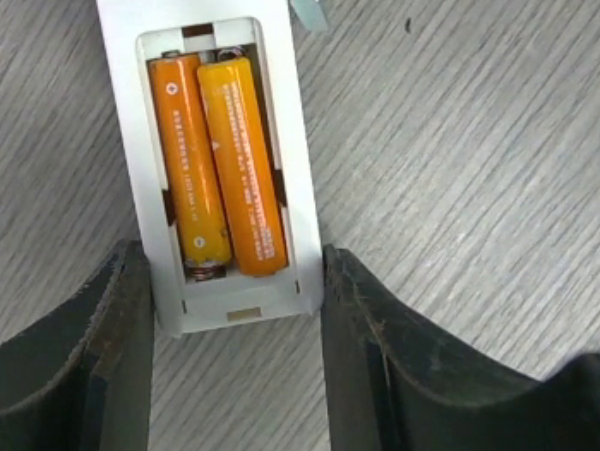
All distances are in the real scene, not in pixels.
Euclidean the spot at (441,160)–the spot at (263,307)	53 millimeters.
the spot at (455,162) depth value	155 millimeters.
farther object (the spot at (263,307) | the spot at (575,271))	The spot at (575,271).
depth of the spot at (503,295)	164 millimeters.
